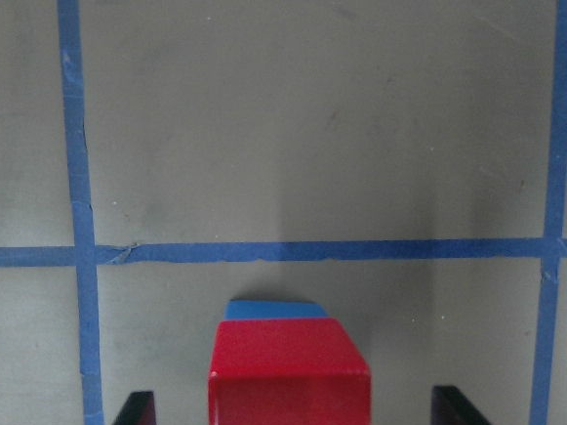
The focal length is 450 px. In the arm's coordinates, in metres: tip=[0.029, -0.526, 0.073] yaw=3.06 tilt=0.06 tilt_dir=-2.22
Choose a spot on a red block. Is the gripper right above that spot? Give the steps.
Red block: pixel (290, 401)
Where the gripper would land: (290, 398)
Gap right in the image ≈ -0.002 m
Gap up in the image ≈ 0.007 m
Image right, in the arm's axes = (cos(yaw), sin(yaw)) = (cos(3.06), sin(3.06)) = (-0.997, 0.082)
Image up, in the arm's axes = (-sin(yaw), cos(yaw)) = (-0.082, -0.997)
Move = gap right × image right + gap up × image up = -0.002 × (-0.997, 0.082) + 0.007 × (-0.082, -0.997) = (0.001, -0.007) m
Goal = tip + move = (0.029, -0.526) + (0.001, -0.007) = (0.030, -0.533) m
Distance to move = √(0.001² + (-0.007)²) = 0.007 m
Lined up (within 0.02 m)? 0.007 < 0.02, so yes
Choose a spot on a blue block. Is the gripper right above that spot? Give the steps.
Blue block: pixel (275, 311)
Where the gripper would land: (290, 398)
Gap right in the image ≈ 0.000 m
Gap up in the image ≈ 0.018 m
Image right, in the arm's axes = (cos(yaw), sin(yaw)) = (cos(3.06), sin(3.06)) = (-0.997, 0.082)
Image up, in the arm's axes = (-sin(yaw), cos(yaw)) = (-0.082, -0.997)
Move = gap right × image right + gap up × image up = 0.000 × (-0.997, 0.082) + 0.018 × (-0.082, -0.997) = (-0.001, -0.018) m
Goal = tip + move = (0.029, -0.526) + (-0.001, -0.018) = (0.028, -0.544) m
Distance to move = √((-0.001)² + (-0.018)²) = 0.018 m
Lined up (within 0.02 m)? 0.018 < 0.02, so yes
